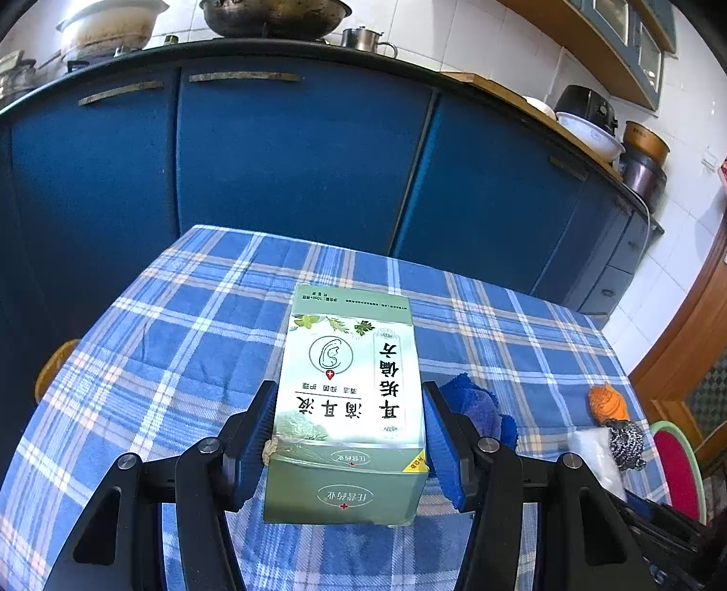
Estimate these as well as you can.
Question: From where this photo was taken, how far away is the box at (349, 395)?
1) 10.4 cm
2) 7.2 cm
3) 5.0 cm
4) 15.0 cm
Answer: 1

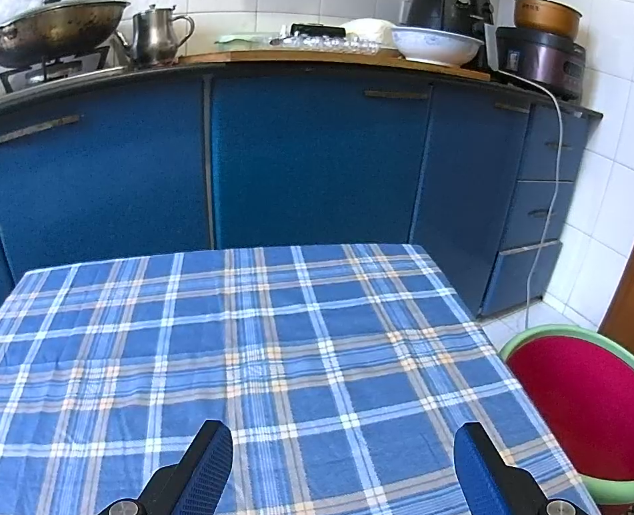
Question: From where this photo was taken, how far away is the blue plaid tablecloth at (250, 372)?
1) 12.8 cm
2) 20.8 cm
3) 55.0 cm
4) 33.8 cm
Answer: 4

